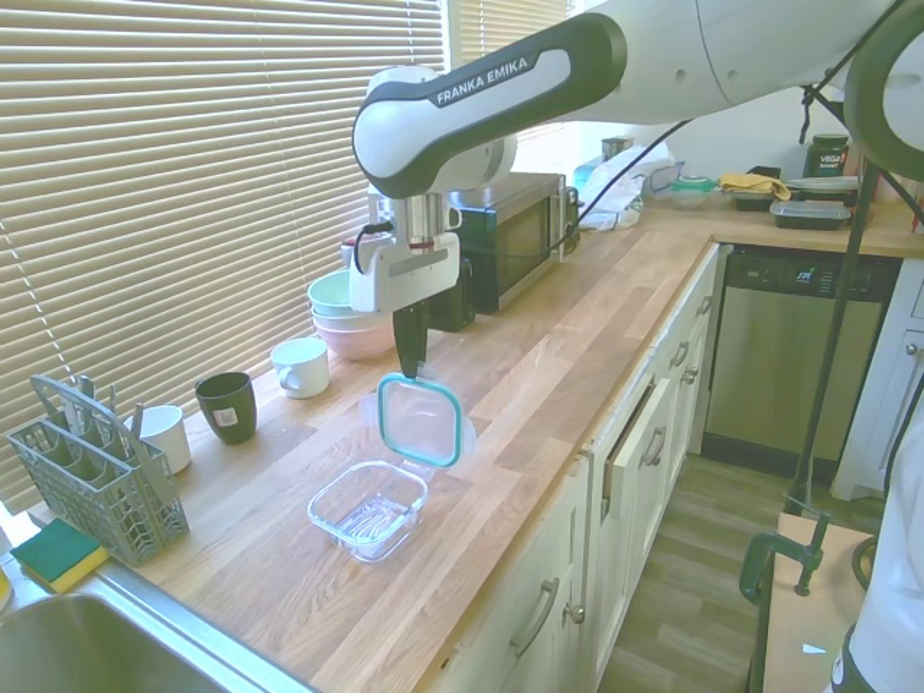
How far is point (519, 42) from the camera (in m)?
0.422
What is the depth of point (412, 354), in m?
0.705
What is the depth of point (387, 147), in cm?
48.8
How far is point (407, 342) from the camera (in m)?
0.699
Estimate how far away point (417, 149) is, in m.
0.480
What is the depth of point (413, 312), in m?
0.688
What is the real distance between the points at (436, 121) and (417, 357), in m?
0.317
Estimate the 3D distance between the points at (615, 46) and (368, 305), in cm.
33.6
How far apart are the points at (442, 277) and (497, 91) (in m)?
0.315
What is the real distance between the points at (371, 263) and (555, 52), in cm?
27.5
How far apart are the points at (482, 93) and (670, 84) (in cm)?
13.8
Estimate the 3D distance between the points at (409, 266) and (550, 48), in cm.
30.4
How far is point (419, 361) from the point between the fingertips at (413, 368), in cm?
1.6
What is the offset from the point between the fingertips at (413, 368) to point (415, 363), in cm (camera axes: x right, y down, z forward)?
0.3, -0.8, -1.7
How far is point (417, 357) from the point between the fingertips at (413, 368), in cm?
2.2
